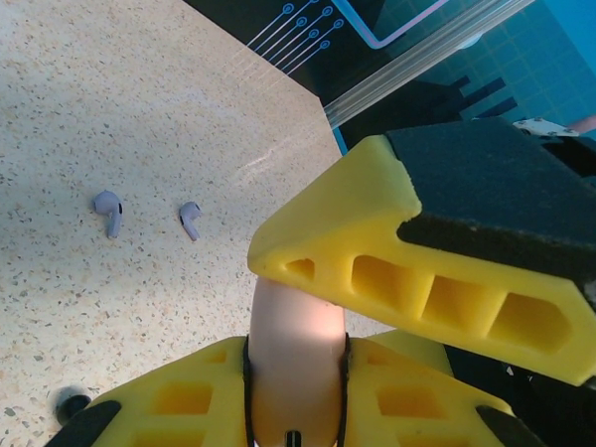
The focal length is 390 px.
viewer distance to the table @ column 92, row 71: 31.5 centimetres
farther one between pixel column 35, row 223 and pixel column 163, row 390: pixel column 35, row 223
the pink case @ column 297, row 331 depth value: 7.5 centimetres
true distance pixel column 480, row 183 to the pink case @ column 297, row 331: 4.2 centimetres
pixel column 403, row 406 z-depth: 7.0 centimetres
